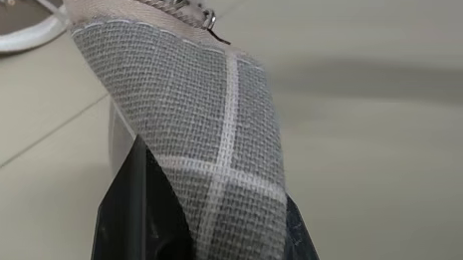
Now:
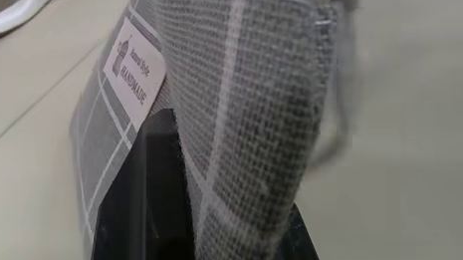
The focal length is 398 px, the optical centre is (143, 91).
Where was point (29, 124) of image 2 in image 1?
[30, 160]
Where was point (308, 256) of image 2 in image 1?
on the gripper
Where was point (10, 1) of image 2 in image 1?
[33, 21]
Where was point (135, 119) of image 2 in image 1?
hidden
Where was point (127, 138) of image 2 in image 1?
hidden
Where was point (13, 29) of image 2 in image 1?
[29, 49]
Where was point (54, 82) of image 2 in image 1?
[63, 119]
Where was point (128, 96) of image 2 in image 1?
hidden
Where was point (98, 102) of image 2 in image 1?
hidden
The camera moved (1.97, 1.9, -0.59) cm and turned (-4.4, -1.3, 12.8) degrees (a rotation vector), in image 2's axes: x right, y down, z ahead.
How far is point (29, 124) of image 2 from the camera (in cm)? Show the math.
In image 1: (30, 160)
Lens distortion: small
With the camera's turn undone = (30, 160) rotated by (4.4, 1.3, -12.8) degrees = (55, 151)
Disparity in y = 151 - 124 = 27 px
Pixels from centre = 151 - 91 = 60 px
Depth = (focal length * move down - pixels from centre * move ahead) / disparity = (398 * 1.9 - 60 * (-0.59)) / 27 = (756.2 - (-35.4)) / 27 = 791.6 / 27 = 29.3 cm
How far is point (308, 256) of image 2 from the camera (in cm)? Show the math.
In image 1: it moves with the camera, so can't triangulate
Depth ~ 6.0 cm
